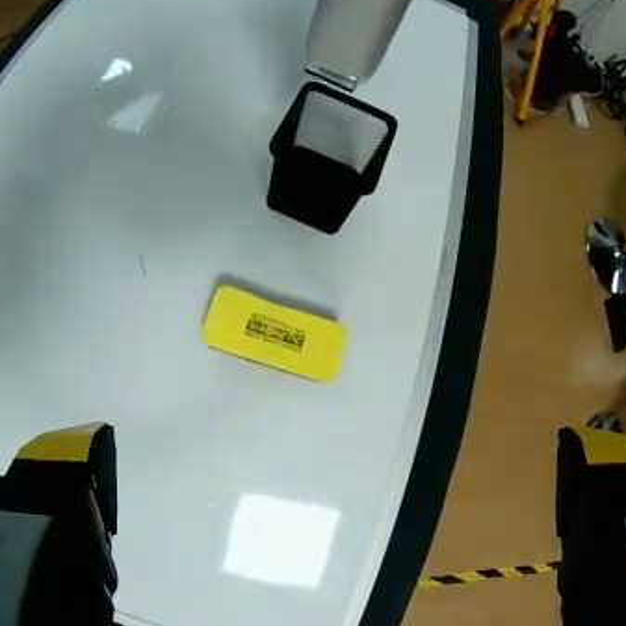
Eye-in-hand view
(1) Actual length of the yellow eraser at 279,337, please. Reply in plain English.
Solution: The estimate for the length of the yellow eraser at 279,337 is 108mm.
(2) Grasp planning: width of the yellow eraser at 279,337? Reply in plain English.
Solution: Edge to edge, the yellow eraser at 279,337 spans 48mm.
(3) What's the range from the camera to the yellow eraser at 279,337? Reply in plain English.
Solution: From the viewpoint of this photo, the yellow eraser at 279,337 is 295mm away.
